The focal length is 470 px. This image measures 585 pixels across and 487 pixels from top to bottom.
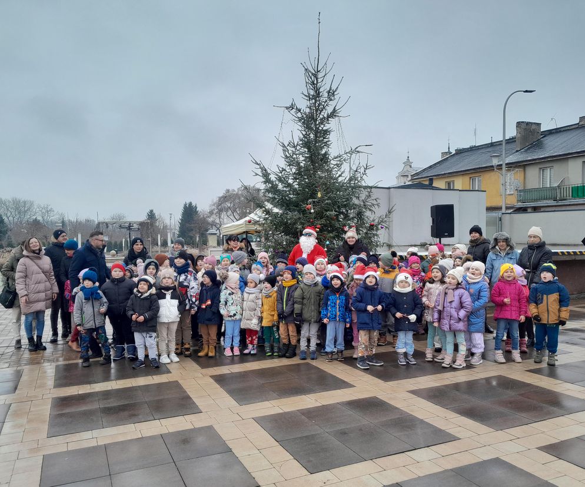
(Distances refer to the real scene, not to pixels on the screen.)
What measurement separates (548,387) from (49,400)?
6780 millimetres

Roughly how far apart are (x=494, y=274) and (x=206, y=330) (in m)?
5.57

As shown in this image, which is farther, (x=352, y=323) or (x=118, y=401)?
(x=352, y=323)

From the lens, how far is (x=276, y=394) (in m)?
6.30

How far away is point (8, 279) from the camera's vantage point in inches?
356

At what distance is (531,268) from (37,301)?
9.31 metres

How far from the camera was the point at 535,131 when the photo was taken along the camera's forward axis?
127 ft

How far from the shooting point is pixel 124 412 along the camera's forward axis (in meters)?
5.70

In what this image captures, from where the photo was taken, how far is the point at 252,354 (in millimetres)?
8484

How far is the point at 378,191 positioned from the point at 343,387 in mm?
16873

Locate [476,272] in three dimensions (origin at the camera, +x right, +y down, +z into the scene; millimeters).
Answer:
(3021, 469, 7723)

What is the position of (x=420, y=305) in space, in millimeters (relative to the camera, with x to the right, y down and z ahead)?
(2086, 1012, 7660)

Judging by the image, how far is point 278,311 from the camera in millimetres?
8180

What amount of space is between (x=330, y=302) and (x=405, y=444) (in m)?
3.43

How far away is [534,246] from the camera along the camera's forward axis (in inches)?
351

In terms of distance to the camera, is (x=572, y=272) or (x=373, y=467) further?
(x=572, y=272)

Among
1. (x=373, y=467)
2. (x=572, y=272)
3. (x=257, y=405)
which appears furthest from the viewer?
(x=572, y=272)

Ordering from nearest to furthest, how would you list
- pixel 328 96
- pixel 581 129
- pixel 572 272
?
pixel 328 96
pixel 572 272
pixel 581 129

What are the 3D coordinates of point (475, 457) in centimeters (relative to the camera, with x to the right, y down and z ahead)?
(175, 205, 450)

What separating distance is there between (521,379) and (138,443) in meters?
5.42

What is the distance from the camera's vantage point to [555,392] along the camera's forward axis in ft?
20.9

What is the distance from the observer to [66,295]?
897 centimetres

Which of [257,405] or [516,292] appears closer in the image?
[257,405]
